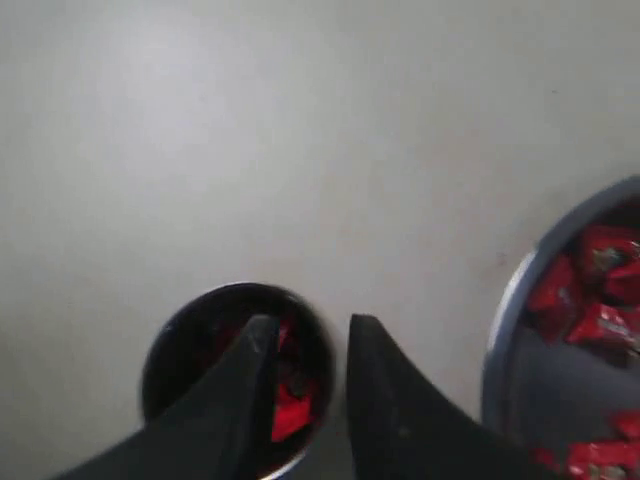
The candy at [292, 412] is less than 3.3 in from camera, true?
no
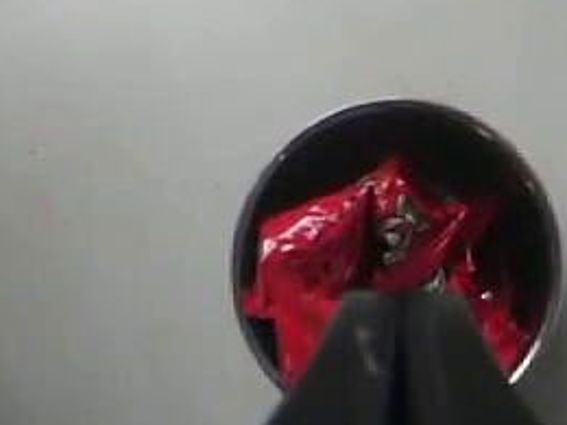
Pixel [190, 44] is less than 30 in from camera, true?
yes
